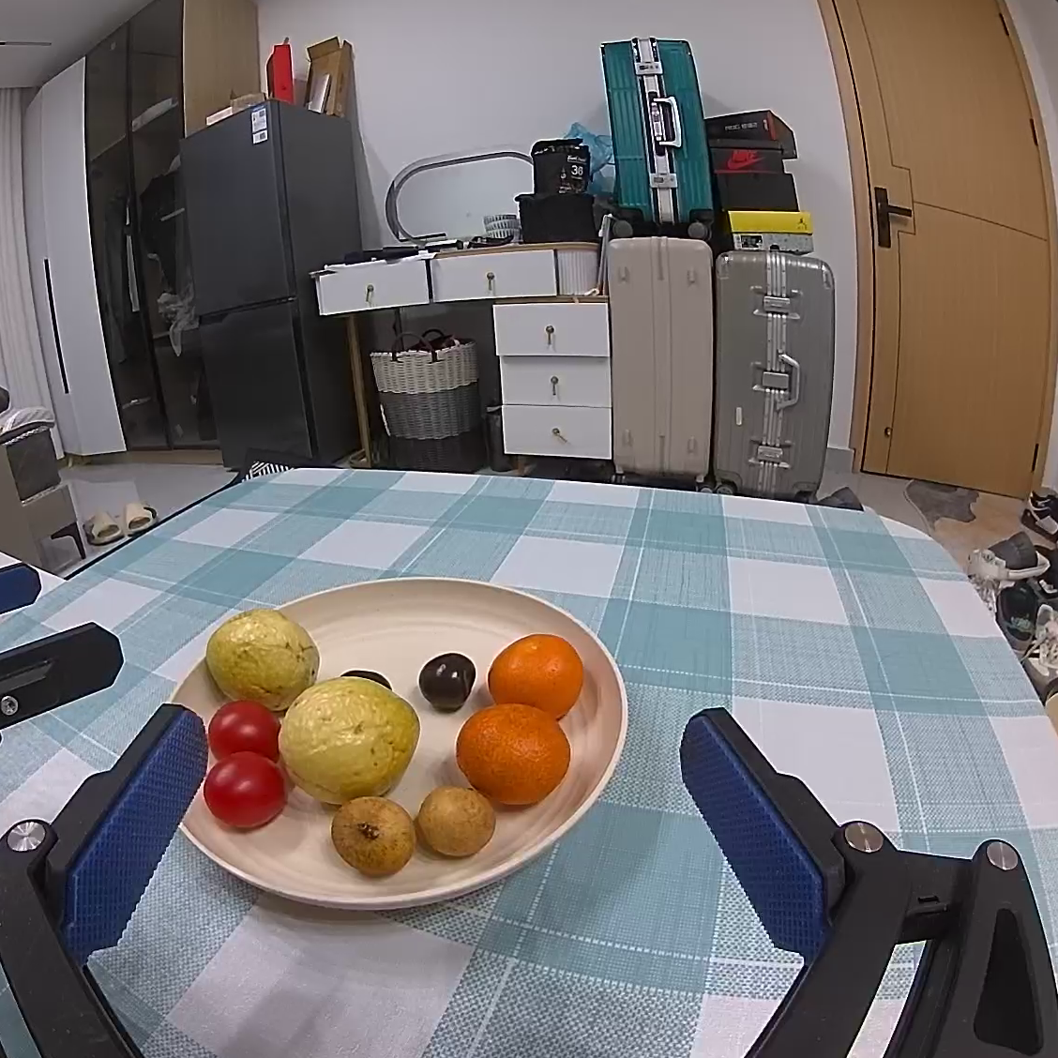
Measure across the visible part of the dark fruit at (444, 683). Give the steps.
Real span: about 2.9 cm
Edges: (428, 700), (469, 659)
Span in pixels = sqrt((469 - 428)^2 + (700 - 659)^2) = 58 px
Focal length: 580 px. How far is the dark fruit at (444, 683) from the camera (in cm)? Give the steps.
Depth = focal length * real span / span in pixels = 580 * 2.9 / 58 = 29.0 cm
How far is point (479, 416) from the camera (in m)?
2.120
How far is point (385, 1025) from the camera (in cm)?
14.0
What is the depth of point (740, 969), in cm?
14.0
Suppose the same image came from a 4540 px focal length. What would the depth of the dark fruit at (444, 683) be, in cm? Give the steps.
Depth = focal length * real span / span in pixels = 4540 * 2.9 / 58 = 227.0 cm
